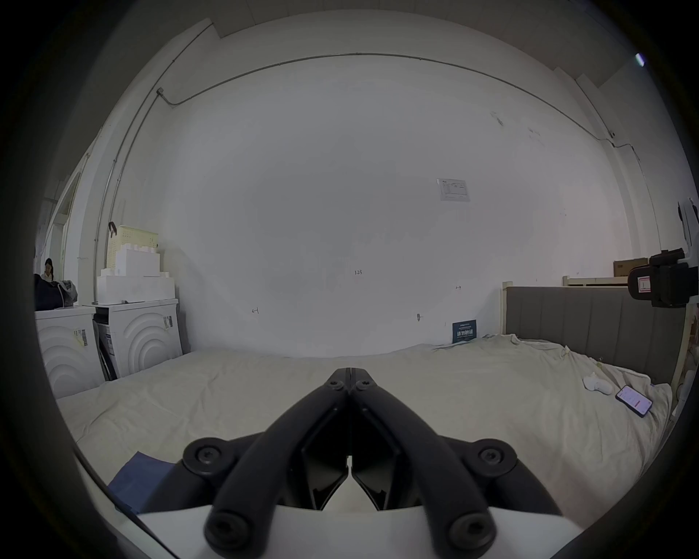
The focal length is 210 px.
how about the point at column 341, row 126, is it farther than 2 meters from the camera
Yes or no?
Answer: no
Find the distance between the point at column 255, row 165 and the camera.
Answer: 120.1 centimeters
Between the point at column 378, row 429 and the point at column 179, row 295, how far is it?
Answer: 171.4 centimeters
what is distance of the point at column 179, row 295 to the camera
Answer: 119.6 centimeters
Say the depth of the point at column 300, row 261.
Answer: 117.6 centimeters
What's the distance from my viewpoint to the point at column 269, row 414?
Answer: 50.5 centimeters
